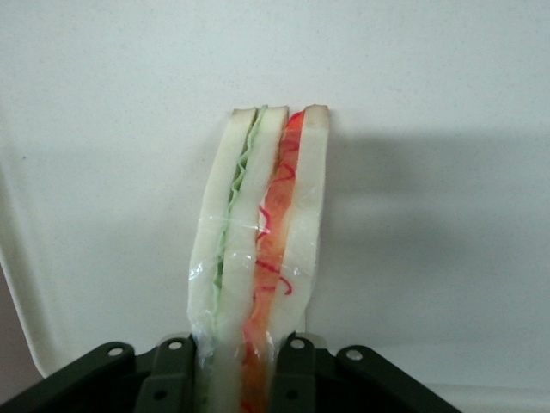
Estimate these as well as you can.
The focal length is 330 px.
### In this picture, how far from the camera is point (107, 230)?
20.1 cm

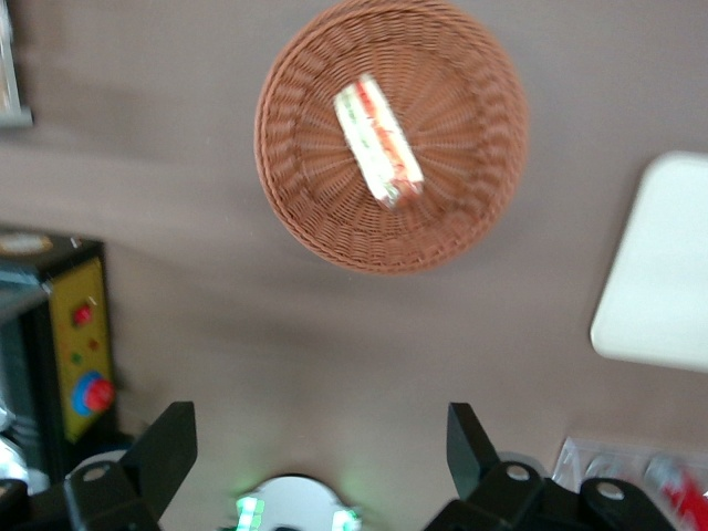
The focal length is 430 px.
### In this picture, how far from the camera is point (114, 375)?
65.7 cm

